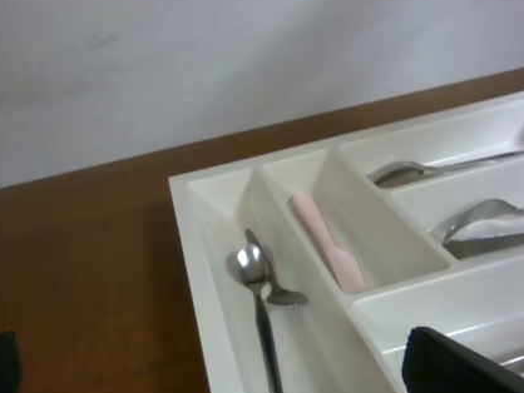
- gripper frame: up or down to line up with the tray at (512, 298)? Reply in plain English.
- For pointing at the tray at (512, 298), the required vertical shift in the gripper's frame is down.
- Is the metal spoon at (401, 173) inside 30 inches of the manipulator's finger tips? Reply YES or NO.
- YES
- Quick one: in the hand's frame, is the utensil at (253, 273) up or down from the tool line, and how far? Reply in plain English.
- The up/down move of the end effector in its own frame that lines it up with the utensil at (253, 273) is 5 inches down.
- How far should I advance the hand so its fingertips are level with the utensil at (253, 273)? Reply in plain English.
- Along the gripper's pointing direction, the utensil at (253, 273) lies ahead of the fingertips by 8 inches.
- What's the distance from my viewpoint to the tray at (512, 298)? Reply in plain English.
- Looking through the camera, the tray is about 11 inches away.
